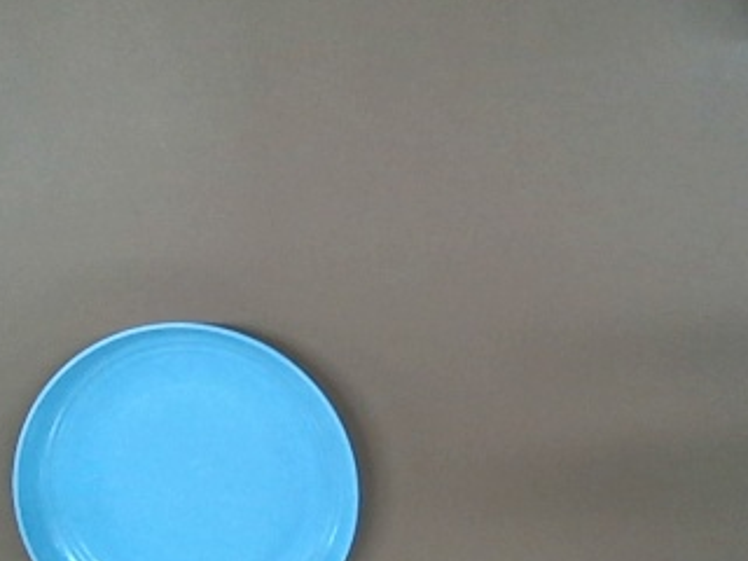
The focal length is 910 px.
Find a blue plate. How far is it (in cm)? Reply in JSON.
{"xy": [183, 461], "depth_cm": 53.6}
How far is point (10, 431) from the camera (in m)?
0.540
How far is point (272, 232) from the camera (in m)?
0.517
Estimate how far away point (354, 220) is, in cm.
51.4
